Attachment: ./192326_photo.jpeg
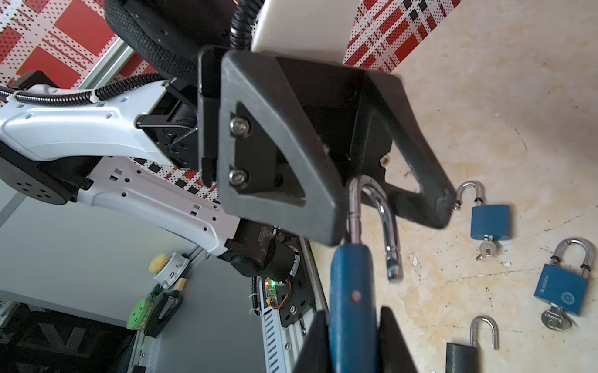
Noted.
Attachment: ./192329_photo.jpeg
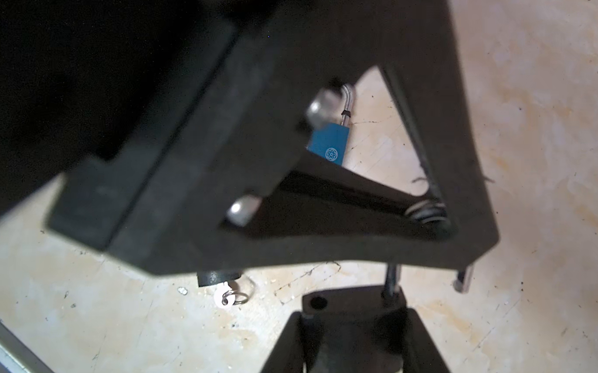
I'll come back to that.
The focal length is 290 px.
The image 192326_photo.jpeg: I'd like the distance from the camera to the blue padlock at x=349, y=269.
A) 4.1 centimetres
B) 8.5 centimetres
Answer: B) 8.5 centimetres
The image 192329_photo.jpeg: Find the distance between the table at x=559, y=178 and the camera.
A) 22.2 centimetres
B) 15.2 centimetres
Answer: A) 22.2 centimetres
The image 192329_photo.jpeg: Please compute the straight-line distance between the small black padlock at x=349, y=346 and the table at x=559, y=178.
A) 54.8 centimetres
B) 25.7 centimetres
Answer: B) 25.7 centimetres
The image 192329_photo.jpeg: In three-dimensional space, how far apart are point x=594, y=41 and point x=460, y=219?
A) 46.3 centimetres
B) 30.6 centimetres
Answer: B) 30.6 centimetres
